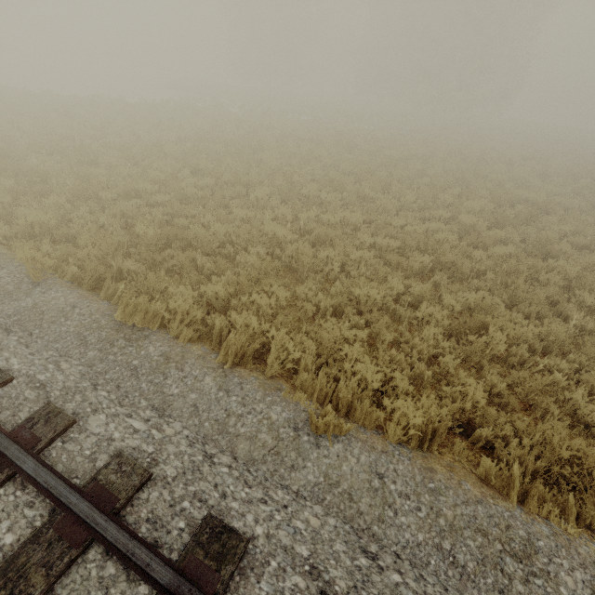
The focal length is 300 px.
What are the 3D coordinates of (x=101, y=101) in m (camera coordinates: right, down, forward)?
(-14.46, -14.46, 21.98)

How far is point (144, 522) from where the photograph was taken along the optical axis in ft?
8.27

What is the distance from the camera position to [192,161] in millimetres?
11914

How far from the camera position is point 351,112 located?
3127cm

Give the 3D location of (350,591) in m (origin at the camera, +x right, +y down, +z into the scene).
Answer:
(0.41, 2.28, 2.30)

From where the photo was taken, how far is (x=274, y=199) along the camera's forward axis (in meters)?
10.1

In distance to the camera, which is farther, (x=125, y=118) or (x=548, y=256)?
(x=125, y=118)

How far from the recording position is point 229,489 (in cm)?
279

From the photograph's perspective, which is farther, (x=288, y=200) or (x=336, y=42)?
(x=336, y=42)

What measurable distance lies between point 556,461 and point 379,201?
8144 mm

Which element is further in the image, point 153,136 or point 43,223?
point 153,136

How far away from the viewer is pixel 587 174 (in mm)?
16828

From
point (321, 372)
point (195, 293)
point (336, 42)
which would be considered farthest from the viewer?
point (336, 42)

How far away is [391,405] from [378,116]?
3476 cm

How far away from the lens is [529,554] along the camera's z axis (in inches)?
107

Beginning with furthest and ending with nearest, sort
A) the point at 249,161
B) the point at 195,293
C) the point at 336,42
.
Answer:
1. the point at 336,42
2. the point at 249,161
3. the point at 195,293

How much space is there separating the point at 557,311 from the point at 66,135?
19.7 m

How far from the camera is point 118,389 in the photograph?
362 cm

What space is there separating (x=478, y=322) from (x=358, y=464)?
11.9 ft
